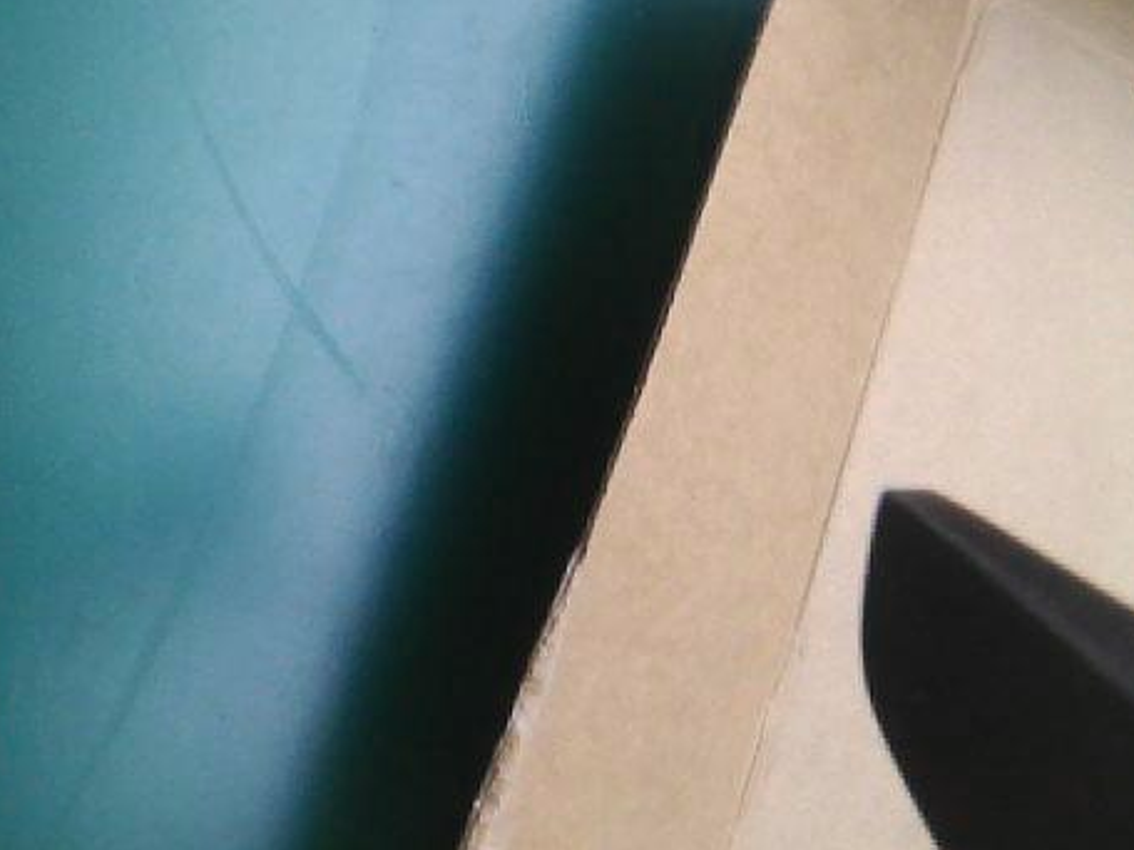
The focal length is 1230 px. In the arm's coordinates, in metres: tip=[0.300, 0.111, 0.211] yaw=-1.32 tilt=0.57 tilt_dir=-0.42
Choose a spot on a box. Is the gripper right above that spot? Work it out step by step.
Box: at (941, 289)
Where the gripper would land: (155, 488)
Offset right in the image ≈ 0.203 m
Offset up in the image ≈ 0.040 m
Image right, in the arm's axes = (cos(yaw), sin(yaw)) = (cos(-1.32), sin(-1.32)) = (0.248, -0.969)
Image up, in the arm's axes = (-sin(yaw), cos(yaw)) = (0.969, 0.248)
Move = offset right × image right + offset up × image up = 0.203 × (0.248, -0.969) + 0.040 × (0.969, 0.248) = (0.089, -0.187) m
Target = tip + move = (0.300, 0.111) + (0.089, -0.187) = (0.389, -0.076) m
Length of the move = √(0.089² + (-0.187)²) = 0.207 m
Lined up (within 0.02 m)? 0.207 ≥ 0.02, so no
